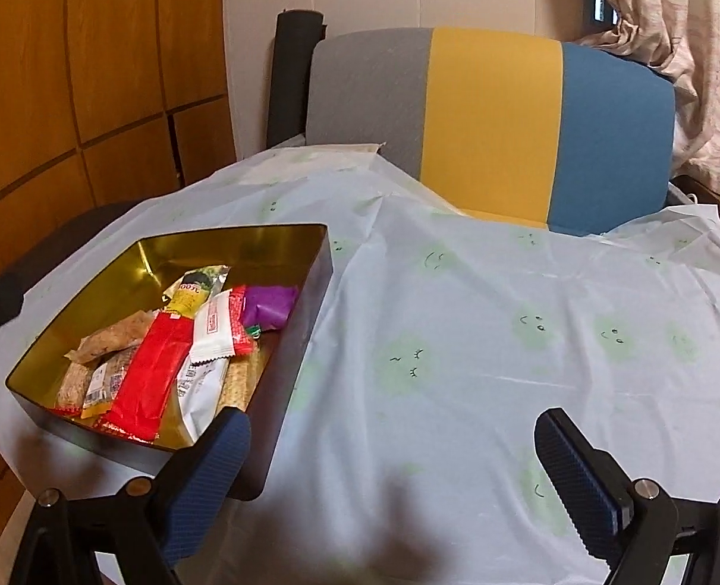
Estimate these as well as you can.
The scene depth at the spot at pixel <150, 295> is 15.7 inches.
Going straight from the spot at pixel <298, 360> to the spot at pixel <533, 84> covers 37.6 inches.
From the lens, the spot at pixel <351, 413> is about 9.9 inches away.
Comparing the spot at pixel <533, 84> and the spot at pixel <99, 367>, the smaller distance from the camera belongs to the spot at pixel <99, 367>.
Looking through the camera, the spot at pixel <251, 361> is about 10.9 inches away.
